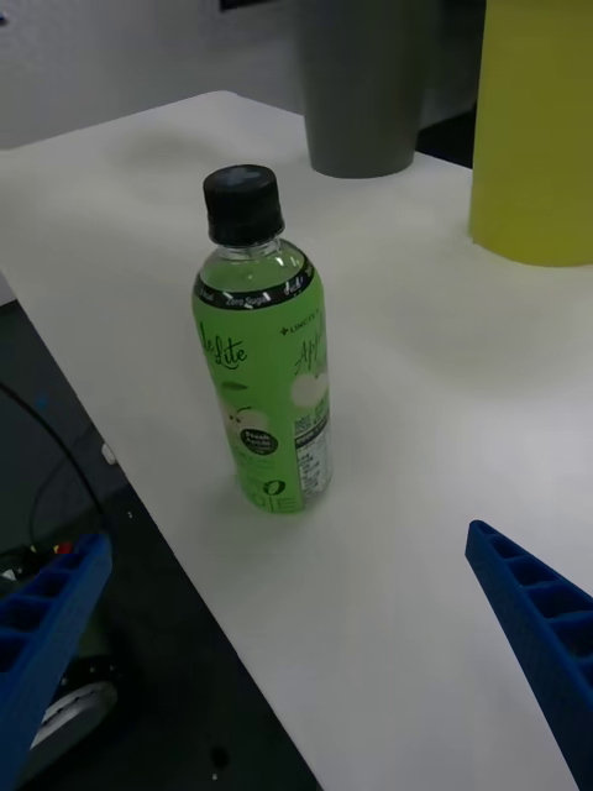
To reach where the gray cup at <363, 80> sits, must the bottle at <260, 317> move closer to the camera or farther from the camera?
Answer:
Farther.
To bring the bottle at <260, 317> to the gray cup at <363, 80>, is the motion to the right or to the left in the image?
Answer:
Right.
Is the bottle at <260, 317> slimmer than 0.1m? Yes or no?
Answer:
Yes.
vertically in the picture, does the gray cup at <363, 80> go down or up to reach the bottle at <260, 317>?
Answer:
Down.
